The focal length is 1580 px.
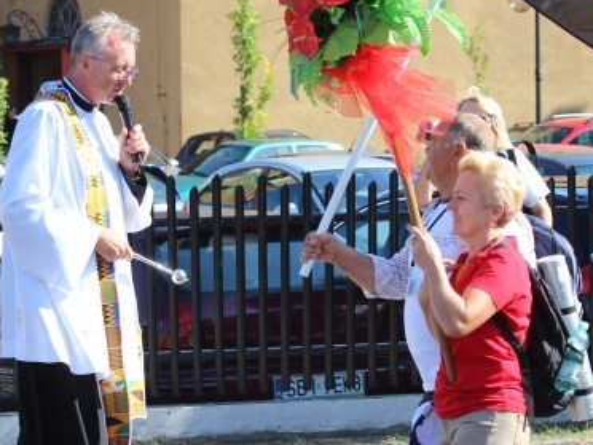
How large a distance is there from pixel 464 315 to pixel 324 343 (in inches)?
179

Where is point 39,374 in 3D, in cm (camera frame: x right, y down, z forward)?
(-98, 57, 595)

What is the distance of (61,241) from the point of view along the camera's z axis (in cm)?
581

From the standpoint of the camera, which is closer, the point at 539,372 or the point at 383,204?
the point at 539,372

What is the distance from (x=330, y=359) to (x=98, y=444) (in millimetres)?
3468

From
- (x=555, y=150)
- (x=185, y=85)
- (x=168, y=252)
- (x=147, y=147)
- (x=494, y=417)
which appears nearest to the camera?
(x=494, y=417)

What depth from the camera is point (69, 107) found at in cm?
604

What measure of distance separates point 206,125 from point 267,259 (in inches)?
884

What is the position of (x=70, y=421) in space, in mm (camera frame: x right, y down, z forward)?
(-857, 757, 5968)

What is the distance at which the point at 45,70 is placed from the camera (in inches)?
1446

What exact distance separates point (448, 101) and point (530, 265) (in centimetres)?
64

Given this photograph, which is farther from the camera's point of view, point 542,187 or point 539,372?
point 542,187

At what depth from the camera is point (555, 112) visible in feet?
116

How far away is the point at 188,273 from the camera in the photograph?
361 inches

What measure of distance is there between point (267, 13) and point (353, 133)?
3123mm

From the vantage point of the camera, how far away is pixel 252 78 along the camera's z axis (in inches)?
1182

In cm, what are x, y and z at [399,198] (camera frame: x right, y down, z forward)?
(62, -14, 950)

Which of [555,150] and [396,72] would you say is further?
[555,150]

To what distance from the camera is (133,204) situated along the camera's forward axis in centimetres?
626

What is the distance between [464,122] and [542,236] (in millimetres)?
651

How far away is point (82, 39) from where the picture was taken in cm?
604

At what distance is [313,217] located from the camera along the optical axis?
30.6ft

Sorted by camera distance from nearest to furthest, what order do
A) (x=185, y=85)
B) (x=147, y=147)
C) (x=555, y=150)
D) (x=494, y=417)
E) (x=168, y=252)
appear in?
(x=494, y=417), (x=147, y=147), (x=168, y=252), (x=555, y=150), (x=185, y=85)
